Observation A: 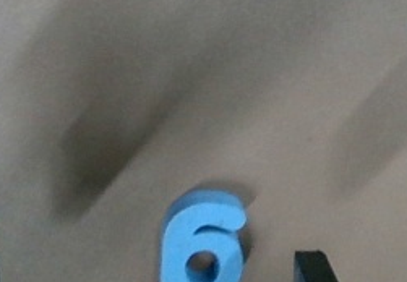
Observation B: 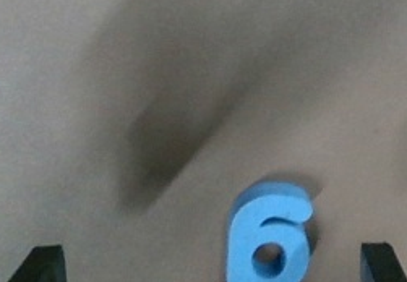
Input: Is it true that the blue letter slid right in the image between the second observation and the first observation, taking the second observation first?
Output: no
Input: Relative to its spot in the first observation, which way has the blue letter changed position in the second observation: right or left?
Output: right
